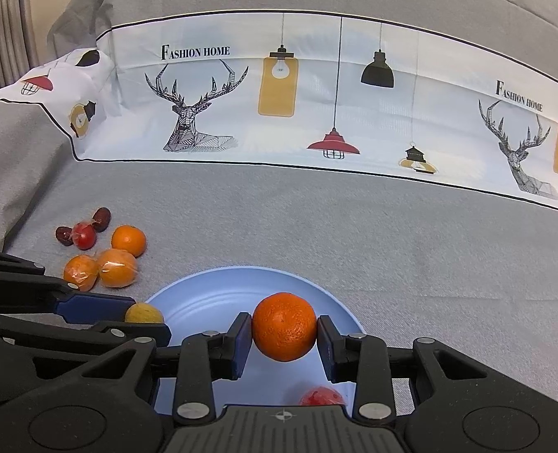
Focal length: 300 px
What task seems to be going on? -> Moving fruit with a gripper, to or from a plate.
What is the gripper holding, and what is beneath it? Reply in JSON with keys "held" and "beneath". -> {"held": "orange fruit", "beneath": "plate"}
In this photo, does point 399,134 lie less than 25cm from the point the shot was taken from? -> no
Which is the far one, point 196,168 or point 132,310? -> point 196,168
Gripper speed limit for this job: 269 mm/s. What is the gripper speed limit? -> 269 mm/s
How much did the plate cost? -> Can't tell from the photo.
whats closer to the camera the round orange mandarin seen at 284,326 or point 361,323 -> the round orange mandarin seen at 284,326
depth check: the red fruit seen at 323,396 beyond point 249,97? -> no
